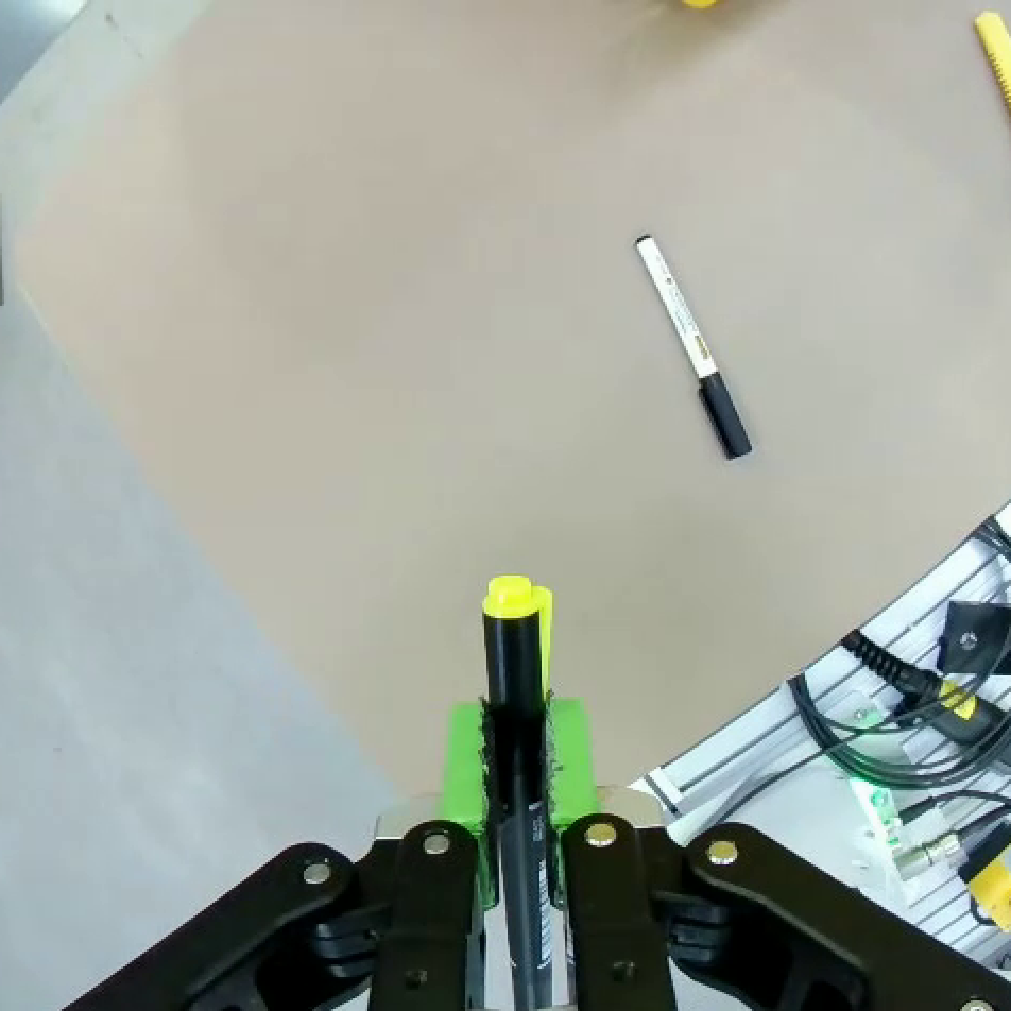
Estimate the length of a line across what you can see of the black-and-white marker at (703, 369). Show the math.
Actual size ≈ 13.7 cm
Endpoints: (645, 237), (741, 455)
Size in the image = sqrt((741 - 645)^2 + (455 - 237)^2) = 238 px
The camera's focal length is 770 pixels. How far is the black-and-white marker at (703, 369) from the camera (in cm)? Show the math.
Distance = focal length * actual size / size in the image = 770 * 13.7 / 238 = 44.3 cm
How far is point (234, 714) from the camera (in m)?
1.53
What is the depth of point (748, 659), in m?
0.45
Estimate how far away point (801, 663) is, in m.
0.45
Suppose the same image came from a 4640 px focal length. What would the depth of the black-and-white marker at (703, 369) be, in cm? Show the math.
Distance = focal length * actual size / size in the image = 4640 * 13.7 / 238 = 267.1 cm
